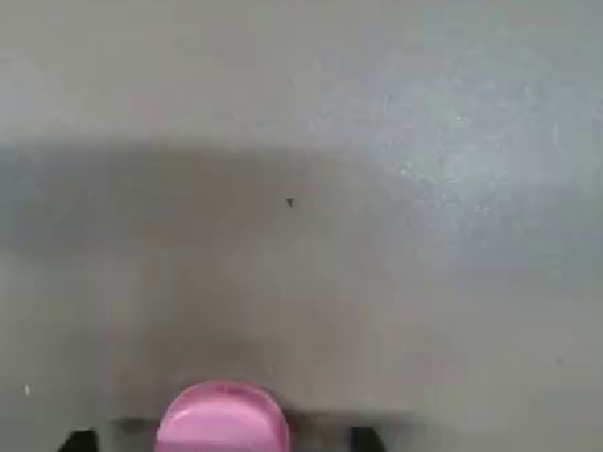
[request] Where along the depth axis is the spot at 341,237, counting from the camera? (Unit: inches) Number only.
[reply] 5.7
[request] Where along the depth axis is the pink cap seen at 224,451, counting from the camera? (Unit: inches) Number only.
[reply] 5.4
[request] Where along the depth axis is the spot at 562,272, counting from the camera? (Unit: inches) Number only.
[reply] 5.9
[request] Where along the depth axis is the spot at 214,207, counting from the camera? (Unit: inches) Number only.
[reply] 5.7
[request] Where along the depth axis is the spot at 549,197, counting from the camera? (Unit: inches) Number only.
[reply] 5.8
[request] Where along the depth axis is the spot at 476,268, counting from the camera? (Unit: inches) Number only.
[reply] 5.8
